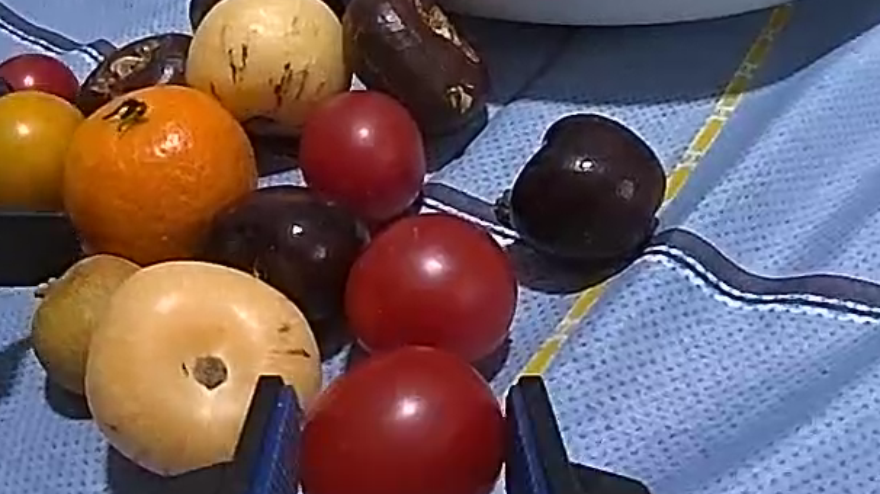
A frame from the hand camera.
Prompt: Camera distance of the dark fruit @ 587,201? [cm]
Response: Roughly 17.3 centimetres.

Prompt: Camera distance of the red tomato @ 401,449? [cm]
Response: Roughly 11.7 centimetres.

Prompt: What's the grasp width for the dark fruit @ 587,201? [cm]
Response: Roughly 2.9 centimetres.

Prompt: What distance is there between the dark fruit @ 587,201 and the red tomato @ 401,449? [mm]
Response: Roughly 74 millimetres.

